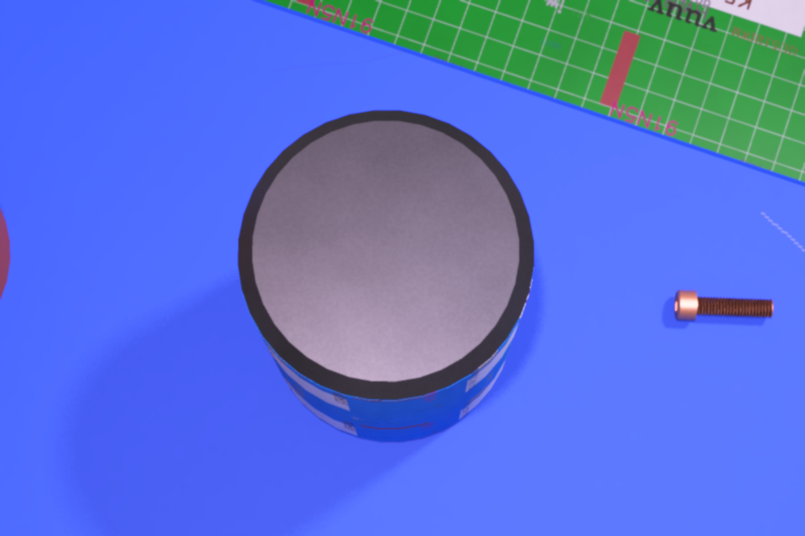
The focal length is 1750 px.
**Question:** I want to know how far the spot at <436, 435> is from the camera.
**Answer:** 0.533m.

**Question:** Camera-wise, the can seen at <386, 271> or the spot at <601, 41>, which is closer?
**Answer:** The can seen at <386, 271>.

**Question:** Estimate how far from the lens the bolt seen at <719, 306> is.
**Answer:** 0.533m.

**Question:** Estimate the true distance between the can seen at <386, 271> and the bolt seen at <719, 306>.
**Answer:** 0.144m.

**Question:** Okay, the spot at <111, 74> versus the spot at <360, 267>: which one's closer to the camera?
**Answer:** The spot at <360, 267>.

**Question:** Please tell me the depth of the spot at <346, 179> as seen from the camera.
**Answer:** 0.435m.

